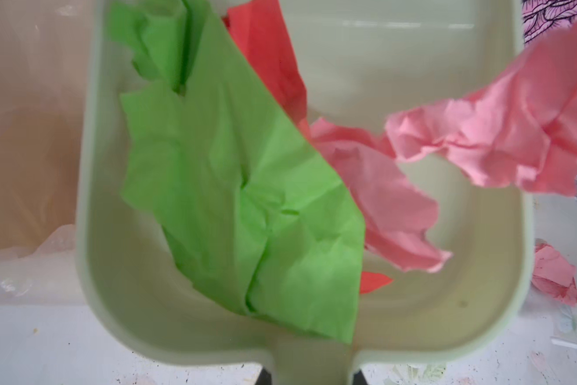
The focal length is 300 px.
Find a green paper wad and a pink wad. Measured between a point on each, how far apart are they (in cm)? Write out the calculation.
Green paper wad: at (252, 206), depth ≈ 7.8 cm
Pink wad: at (554, 272), depth ≈ 57.9 cm
Difference in the image plane ≈ 50.5 cm
Depth difference = 57.9 - 7.8 = 50.1 cm
Total distance = √(difference in the image plane² + depth difference²) = √(50.5² + 50.1²) = 71.1 cm
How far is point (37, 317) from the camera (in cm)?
34.0
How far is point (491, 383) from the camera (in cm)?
48.9
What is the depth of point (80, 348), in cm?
34.2
